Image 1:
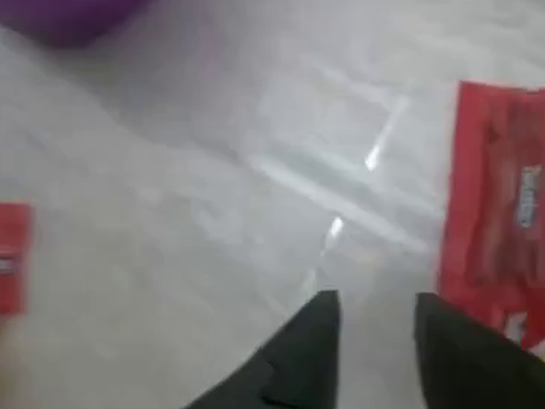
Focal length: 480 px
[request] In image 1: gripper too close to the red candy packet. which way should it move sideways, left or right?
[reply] Left
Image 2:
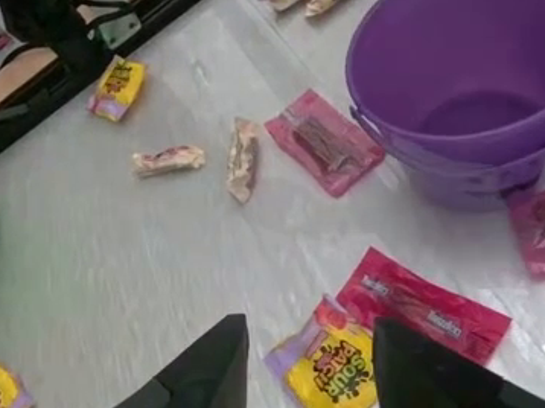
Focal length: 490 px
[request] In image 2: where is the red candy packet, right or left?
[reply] Right
